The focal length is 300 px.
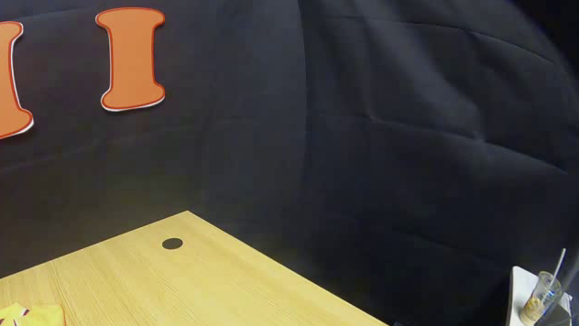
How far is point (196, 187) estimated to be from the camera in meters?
0.858

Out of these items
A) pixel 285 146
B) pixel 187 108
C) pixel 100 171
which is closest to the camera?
pixel 100 171

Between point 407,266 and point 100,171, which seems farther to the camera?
point 407,266

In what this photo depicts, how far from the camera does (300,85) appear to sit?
2.841 ft

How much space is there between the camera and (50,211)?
1.677 feet

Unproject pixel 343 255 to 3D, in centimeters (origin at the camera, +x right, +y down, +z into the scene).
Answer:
(18.4, 31.4, 89.6)

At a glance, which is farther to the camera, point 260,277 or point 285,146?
point 285,146

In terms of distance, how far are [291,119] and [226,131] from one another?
0.197 metres

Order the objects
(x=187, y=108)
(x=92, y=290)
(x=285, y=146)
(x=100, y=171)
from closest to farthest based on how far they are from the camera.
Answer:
(x=92, y=290) → (x=100, y=171) → (x=187, y=108) → (x=285, y=146)

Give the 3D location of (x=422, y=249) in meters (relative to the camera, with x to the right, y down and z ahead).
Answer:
(0.402, 0.238, 0.761)

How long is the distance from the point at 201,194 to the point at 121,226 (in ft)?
0.908

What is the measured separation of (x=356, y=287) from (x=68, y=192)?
0.903 metres

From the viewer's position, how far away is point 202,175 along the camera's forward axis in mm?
863

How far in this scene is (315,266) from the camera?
3.108ft

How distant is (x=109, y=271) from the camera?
1.705 feet

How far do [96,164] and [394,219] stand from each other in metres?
0.803

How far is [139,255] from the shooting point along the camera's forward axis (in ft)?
1.972

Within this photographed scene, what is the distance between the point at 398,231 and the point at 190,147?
2.127ft

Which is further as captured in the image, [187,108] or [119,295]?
[187,108]

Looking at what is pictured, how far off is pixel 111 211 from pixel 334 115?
2.277ft

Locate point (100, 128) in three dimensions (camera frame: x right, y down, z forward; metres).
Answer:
(-0.418, -0.113, 0.578)

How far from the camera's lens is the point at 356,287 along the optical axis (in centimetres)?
87.2

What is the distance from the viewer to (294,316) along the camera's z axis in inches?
18.30
